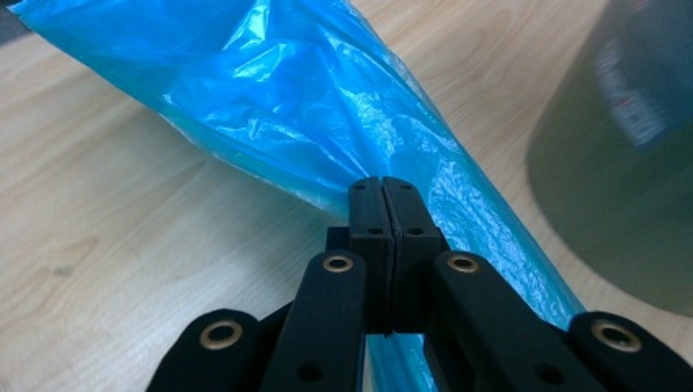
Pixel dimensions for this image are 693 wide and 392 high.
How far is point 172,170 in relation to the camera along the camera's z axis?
8.66 inches

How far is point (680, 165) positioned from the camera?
5.21 inches

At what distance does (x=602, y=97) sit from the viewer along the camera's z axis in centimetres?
15.8

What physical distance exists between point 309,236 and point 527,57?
0.234 metres

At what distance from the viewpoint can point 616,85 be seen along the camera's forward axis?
0.149 meters

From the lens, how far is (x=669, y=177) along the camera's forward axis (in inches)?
5.42

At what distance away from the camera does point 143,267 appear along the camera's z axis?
189 mm

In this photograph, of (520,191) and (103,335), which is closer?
(103,335)

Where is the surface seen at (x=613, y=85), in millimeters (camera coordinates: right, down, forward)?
(115, -48, 151)

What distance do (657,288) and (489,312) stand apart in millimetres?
179

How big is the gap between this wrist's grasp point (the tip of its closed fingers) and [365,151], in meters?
0.042

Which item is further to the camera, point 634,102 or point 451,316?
point 634,102

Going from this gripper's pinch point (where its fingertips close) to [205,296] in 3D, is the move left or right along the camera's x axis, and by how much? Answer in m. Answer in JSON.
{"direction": "left", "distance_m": 0.083}

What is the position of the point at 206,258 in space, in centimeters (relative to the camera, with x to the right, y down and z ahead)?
(-7.6, 3.4, 19.3)

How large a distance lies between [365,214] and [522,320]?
1.71 inches

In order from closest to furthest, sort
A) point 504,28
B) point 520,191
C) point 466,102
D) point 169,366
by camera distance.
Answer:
point 169,366 → point 520,191 → point 466,102 → point 504,28

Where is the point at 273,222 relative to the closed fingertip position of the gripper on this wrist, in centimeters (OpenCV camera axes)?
(-5.1, 0.8, 9.1)

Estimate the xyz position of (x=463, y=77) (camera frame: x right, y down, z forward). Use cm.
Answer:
(9.0, -9.2, 27.4)

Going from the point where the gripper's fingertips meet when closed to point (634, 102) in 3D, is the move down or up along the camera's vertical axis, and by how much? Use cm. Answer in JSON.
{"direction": "up", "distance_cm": 4.6}

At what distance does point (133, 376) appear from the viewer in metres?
0.163

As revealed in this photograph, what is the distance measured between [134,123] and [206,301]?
13.7 cm

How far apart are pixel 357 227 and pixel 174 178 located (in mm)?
173

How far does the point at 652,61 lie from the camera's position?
13.1 centimetres

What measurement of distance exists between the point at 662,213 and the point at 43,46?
405 millimetres

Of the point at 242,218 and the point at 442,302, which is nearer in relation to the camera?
the point at 442,302

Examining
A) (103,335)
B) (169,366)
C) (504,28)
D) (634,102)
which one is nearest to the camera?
(169,366)

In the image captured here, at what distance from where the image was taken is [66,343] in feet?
0.557
